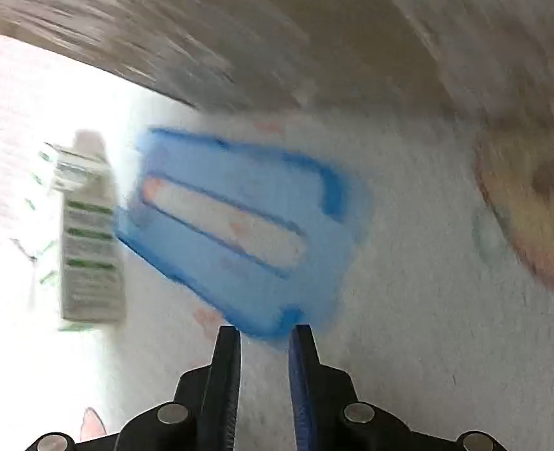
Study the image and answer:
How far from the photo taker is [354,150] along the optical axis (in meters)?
0.154

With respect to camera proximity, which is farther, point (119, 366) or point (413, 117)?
point (119, 366)

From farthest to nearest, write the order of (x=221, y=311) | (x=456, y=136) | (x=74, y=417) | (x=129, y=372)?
(x=74, y=417) > (x=129, y=372) > (x=221, y=311) > (x=456, y=136)

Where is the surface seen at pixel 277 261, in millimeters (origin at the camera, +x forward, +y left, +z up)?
(168, 0, -15)

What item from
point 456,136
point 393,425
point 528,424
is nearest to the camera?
point 393,425

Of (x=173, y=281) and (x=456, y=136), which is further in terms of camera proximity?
(x=173, y=281)

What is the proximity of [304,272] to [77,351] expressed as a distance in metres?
0.225

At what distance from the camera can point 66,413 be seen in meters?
0.281

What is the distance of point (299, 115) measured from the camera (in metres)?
0.176

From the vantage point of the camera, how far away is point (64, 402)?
285 millimetres

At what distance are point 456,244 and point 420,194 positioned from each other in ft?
0.073

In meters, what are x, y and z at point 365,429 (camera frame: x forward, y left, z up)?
(0.070, -0.018, -0.040)

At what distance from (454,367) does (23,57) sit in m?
0.394

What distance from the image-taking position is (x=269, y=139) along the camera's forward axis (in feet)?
0.607

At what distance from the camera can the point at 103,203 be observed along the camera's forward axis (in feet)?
0.876

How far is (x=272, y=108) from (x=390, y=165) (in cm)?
6.8

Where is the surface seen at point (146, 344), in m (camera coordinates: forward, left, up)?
(0.218, 0.077, -0.070)

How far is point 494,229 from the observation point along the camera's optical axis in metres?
0.115

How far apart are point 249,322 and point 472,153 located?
115 mm

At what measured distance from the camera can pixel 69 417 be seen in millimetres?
276

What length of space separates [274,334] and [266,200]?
6.0 centimetres

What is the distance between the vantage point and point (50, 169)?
249 millimetres
